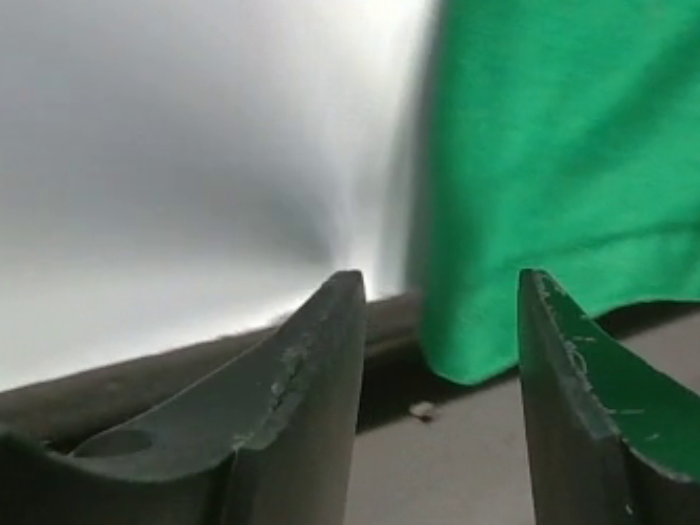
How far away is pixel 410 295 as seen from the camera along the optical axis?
0.570 feet

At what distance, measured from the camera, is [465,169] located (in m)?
0.15

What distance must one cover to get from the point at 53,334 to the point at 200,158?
0.04 m

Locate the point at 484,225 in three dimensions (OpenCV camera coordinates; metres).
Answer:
(0.027, -0.008, 0.162)

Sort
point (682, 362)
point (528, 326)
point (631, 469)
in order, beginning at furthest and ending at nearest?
point (682, 362)
point (528, 326)
point (631, 469)

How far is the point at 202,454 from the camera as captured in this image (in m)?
0.07

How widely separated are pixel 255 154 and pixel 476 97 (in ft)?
0.13

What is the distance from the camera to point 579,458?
0.09 m

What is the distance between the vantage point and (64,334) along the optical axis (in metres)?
0.14

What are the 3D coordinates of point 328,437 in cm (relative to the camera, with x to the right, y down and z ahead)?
(-0.3, 2.3, 11.4)

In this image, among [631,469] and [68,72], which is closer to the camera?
[631,469]

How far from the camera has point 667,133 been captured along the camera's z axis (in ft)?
0.57

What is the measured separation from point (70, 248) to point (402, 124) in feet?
0.19

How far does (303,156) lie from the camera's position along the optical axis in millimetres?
140

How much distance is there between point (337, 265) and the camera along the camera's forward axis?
0.16 meters

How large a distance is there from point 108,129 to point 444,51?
0.06m

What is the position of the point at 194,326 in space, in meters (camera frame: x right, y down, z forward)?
(-0.027, 0.011, 0.150)

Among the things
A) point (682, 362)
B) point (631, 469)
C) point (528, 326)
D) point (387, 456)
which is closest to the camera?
point (631, 469)

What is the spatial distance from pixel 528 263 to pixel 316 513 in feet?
0.28

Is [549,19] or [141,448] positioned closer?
[141,448]

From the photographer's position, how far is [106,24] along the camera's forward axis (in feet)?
0.37

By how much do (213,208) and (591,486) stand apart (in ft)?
0.26

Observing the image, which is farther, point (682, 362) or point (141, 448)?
point (682, 362)
